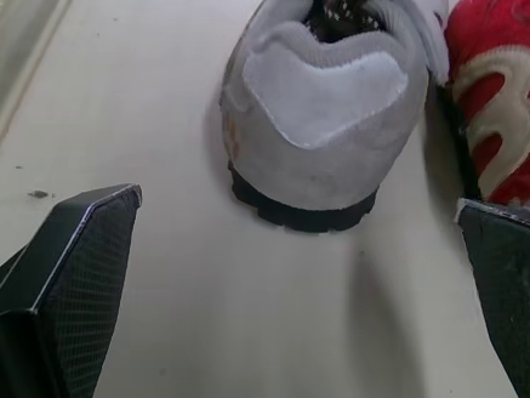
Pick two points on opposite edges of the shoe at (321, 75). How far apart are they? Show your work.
Physical span ≈ 5.5 cm
Endpoints: (245, 31), (412, 128)
Apparent span = √((412 - 245)² + (128 - 31)²) = 193 px
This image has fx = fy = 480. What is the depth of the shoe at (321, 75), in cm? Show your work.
Distance from the camera = focal length × physical span / apparent span = 480 × 5.5 / 193 = 13.7 cm
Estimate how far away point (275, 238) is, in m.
0.151
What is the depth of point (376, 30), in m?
0.132
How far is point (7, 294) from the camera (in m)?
0.062
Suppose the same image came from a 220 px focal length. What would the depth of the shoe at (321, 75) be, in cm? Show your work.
Distance from the camera = focal length × physical span / apparent span = 220 × 5.5 / 193 = 6.3 cm
